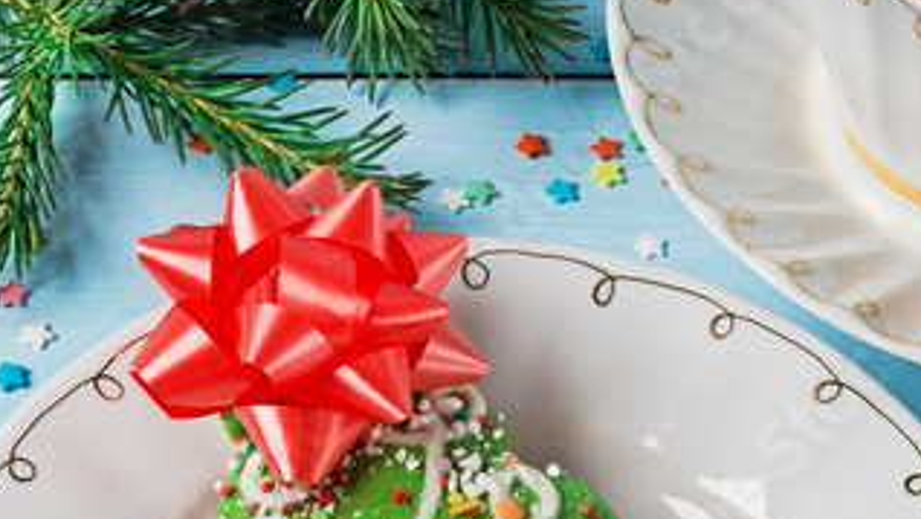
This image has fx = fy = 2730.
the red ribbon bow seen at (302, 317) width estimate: 51 millimeters
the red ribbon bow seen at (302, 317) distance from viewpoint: 461 millimeters
